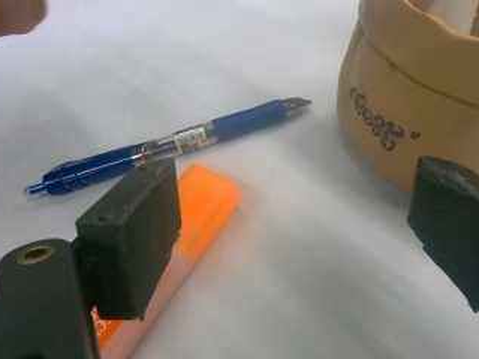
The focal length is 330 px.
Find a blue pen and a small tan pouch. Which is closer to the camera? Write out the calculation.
Blue pen: pixel (80, 174), depth ~ 15.7 cm
Small tan pouch: pixel (454, 96), depth ~ 9.3 cm
Comparison: 9.3 < 15.7
Answer: small tan pouch
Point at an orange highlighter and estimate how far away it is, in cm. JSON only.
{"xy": [210, 192], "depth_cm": 13.2}
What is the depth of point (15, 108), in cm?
20.2
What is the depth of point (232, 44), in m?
0.223
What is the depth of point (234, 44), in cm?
22.3
